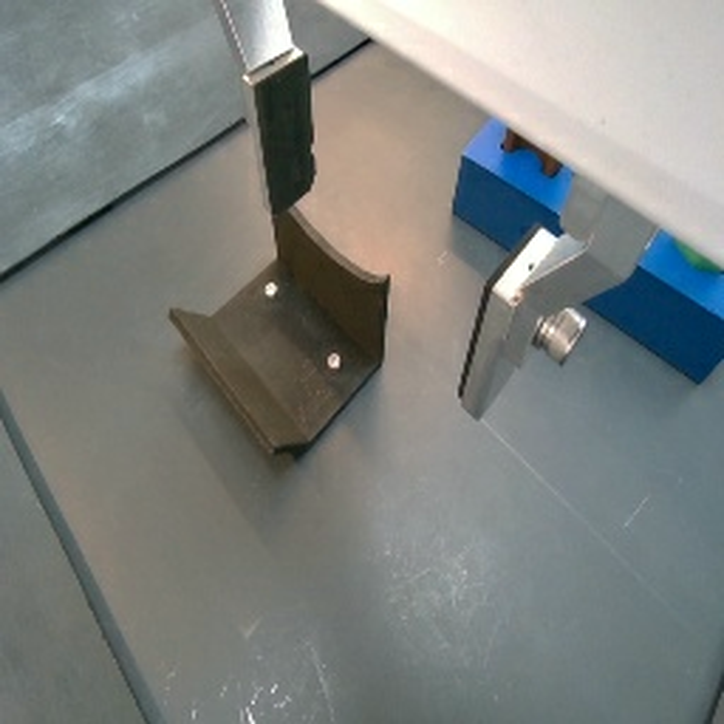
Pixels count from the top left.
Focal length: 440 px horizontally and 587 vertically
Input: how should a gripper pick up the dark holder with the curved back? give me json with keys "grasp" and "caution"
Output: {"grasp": "close the jaws on the upright curved wall", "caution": "check whether it's fastened down before lifting, and don't squeeze too hard"}
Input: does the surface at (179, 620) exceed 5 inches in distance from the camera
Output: Yes.
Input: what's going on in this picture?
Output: a robot gripper with two open metal fingers is hovering over a grey surface with a dark curved holder on it, and something blue sits off to the right.
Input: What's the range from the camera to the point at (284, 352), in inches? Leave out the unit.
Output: 13.4
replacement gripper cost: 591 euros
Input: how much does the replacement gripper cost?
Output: it costs 591 euros.
